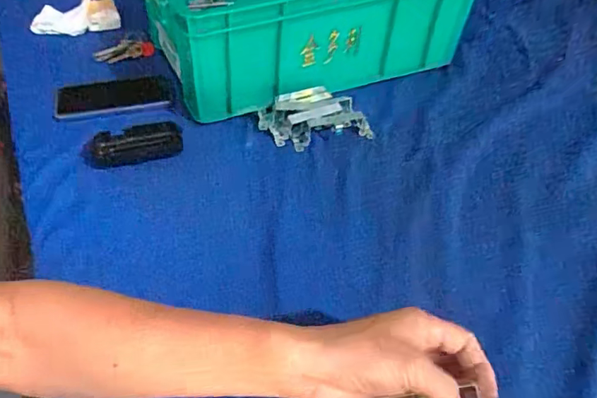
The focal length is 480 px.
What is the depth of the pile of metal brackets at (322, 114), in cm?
61.6
